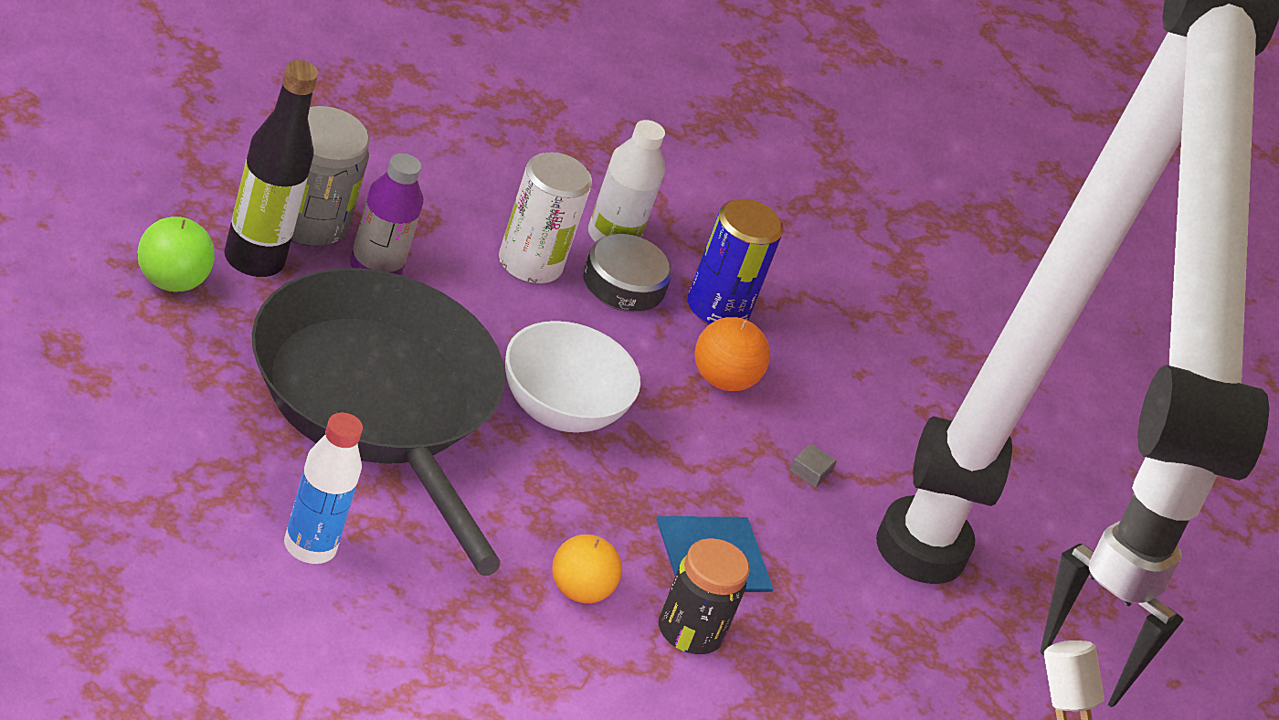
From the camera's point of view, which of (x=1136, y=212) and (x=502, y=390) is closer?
(x=1136, y=212)

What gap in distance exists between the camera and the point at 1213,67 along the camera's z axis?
8.159 feet

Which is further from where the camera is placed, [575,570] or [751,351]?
[751,351]

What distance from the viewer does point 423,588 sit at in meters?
2.896

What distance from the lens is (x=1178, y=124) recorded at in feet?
8.610

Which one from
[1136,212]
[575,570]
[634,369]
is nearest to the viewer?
[1136,212]

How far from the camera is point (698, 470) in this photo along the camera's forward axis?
10.190ft

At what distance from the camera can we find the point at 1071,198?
11.778 feet

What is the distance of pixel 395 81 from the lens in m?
3.419

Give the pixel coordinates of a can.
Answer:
[544, 217]

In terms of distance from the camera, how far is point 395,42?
11.379ft

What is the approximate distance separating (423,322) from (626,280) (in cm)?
22.1

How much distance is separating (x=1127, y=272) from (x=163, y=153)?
1041 millimetres

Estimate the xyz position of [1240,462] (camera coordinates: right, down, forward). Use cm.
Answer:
(42.9, 7.3, 233.8)

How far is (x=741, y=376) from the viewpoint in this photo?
3.162 metres

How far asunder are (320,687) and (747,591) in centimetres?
43.7

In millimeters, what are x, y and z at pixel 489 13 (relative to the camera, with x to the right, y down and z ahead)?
(-163, -376, 3552)

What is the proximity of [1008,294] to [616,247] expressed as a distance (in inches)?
17.60

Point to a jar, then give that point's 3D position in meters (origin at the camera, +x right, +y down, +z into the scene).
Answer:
(332, 176), at (-0.294, -0.175, 3.128)
